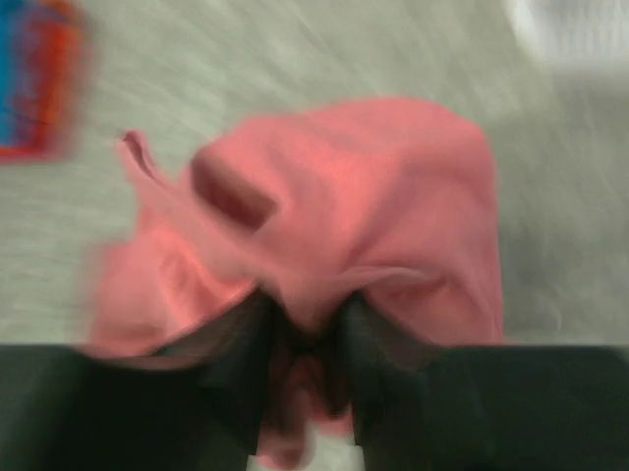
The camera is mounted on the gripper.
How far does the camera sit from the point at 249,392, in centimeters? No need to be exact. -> 9 cm
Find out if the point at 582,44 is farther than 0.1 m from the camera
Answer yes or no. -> yes
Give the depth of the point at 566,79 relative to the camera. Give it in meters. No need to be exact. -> 0.36 m
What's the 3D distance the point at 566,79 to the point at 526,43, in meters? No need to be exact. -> 0.05 m
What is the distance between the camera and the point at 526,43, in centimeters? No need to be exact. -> 38 cm
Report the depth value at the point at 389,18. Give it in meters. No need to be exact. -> 0.43 m
